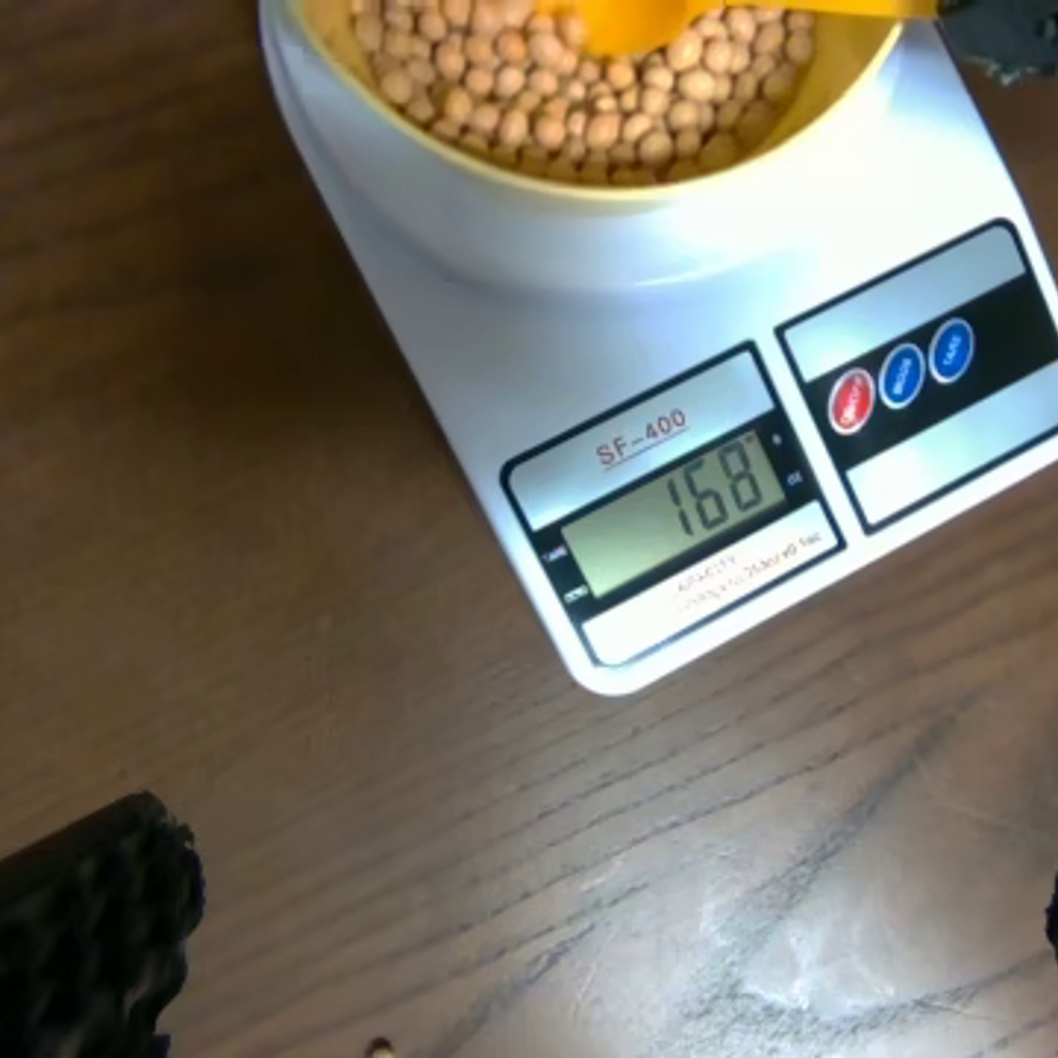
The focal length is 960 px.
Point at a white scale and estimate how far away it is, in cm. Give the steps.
Pixel: (941, 160)
Edge pixels: (413, 365), (965, 89)
Span in pixels = √((965 - 413)² + (365 - 89)²) = 617 px
Physical span ≈ 15.0 cm
Distance from the camera = focal length × physical span / span in pixels = 960 × 15.0 / 617 = 23.3 cm
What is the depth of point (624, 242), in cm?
20.6
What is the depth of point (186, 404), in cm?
22.8
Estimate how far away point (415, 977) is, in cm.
23.1
